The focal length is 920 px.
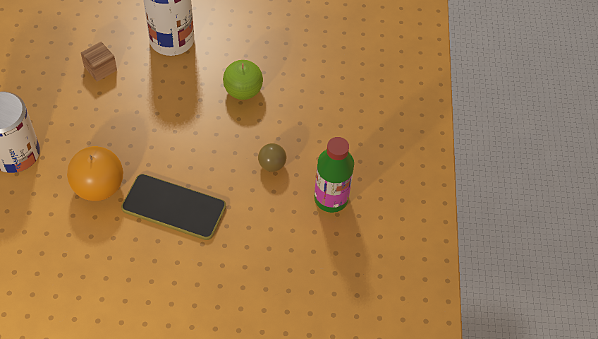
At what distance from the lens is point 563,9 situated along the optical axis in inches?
97.49

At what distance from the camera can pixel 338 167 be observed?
1275mm

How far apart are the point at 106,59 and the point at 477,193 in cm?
102.6

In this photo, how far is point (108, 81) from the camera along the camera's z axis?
4.850 feet

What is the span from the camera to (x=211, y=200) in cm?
135.8

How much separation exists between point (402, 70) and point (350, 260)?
0.36m

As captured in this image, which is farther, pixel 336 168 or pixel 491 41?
pixel 491 41

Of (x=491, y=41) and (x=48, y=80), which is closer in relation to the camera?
(x=48, y=80)

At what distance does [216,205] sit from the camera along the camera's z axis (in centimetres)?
135.4

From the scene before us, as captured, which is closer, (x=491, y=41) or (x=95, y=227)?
(x=95, y=227)

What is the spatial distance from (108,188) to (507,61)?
4.469 ft

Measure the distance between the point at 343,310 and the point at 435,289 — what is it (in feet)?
0.45

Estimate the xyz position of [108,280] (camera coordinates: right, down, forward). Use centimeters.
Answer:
(-26.5, 15.5, 129.1)

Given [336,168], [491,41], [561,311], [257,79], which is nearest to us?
[336,168]

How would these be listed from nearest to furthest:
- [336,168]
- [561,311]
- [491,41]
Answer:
[336,168]
[561,311]
[491,41]

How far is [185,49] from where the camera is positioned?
150.7 cm

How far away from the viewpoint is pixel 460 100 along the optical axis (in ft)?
7.54

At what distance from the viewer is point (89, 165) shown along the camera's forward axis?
51.41 inches

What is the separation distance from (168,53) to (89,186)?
300mm

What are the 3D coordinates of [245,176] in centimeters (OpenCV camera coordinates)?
(-8.0, 1.0, 139.2)

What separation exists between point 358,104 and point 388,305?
34.7cm

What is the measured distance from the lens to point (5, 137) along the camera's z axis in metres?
1.30

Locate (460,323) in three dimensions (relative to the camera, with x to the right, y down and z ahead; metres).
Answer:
(0.223, 0.212, 1.277)
